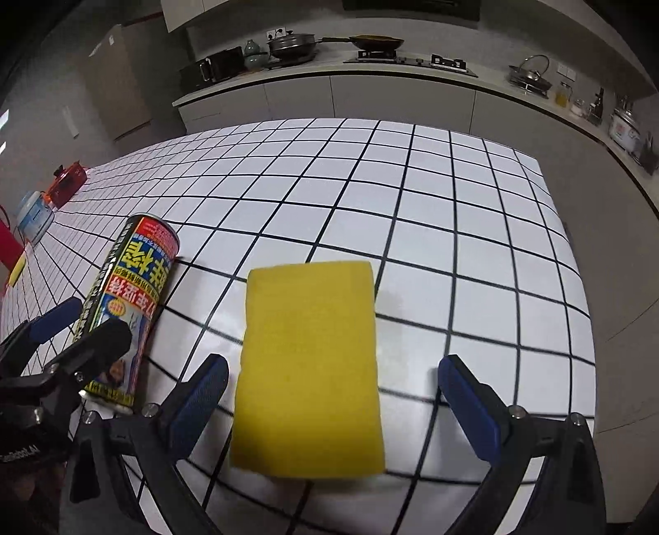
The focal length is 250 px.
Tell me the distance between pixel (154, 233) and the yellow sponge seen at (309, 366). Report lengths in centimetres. 13.1 cm
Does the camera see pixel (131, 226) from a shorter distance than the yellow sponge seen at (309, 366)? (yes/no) no
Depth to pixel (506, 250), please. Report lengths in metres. 0.145 m
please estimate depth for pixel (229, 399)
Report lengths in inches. 4.4 in
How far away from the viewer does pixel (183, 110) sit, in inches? 54.3 in
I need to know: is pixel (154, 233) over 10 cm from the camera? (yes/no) yes
